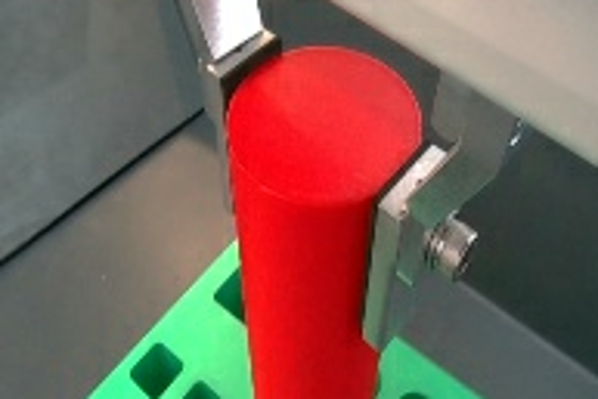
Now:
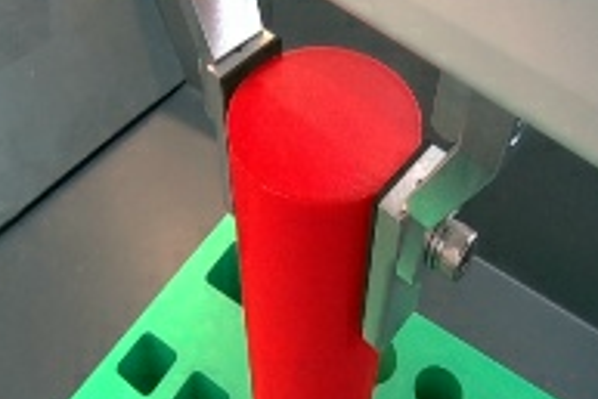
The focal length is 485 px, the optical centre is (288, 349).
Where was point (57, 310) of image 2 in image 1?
[81, 314]
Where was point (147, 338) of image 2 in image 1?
[158, 348]
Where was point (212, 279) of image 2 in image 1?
[219, 298]
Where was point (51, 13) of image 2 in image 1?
[88, 41]
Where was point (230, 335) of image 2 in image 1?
[232, 350]
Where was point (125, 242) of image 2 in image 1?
[145, 256]
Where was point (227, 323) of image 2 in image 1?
[231, 339]
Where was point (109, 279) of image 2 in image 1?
[129, 289]
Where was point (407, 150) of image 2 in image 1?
on the gripper
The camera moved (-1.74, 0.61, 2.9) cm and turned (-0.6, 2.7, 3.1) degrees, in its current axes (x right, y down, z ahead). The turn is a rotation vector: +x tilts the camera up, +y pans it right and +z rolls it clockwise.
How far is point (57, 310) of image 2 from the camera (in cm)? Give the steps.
Match in image 1: (81, 314)
Lens distortion: small, but non-square pixels can throw off triangulation
Estimated depth ≈ 35.7 cm
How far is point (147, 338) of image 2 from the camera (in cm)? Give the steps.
Match in image 1: (158, 348)
Lens distortion: small
Corrected for the turn = (158, 348) rotated by (0.6, -2.7, -3.1) degrees = (133, 351)
Disparity in x = 133 − 147 = -14 px
Pixels from centre = 133 − 288 = -155 px
Depth = (focal length × move right − pixels from centre × move ahead) ÷ disparity = (485 × (-1.74) − (-155) × 2.9) ÷ (-14) = (-843.9 − (-449.5)) ÷ (-14) = -394.4 ÷ (-14) = 28.2 cm
